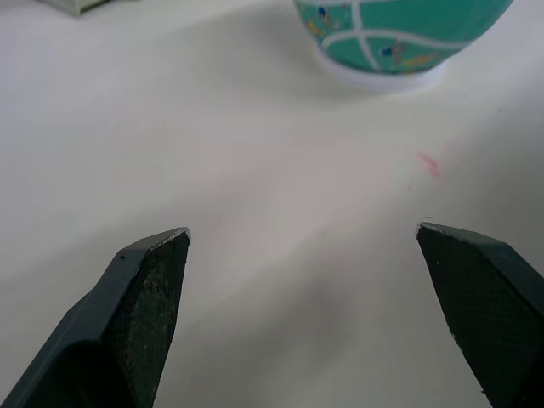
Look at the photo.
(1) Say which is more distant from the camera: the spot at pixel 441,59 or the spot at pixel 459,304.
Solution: spot at pixel 441,59
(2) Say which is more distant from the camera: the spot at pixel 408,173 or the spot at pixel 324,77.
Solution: spot at pixel 324,77
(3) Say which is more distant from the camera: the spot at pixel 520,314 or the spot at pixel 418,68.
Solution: spot at pixel 418,68
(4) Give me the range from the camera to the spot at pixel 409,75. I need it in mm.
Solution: 261
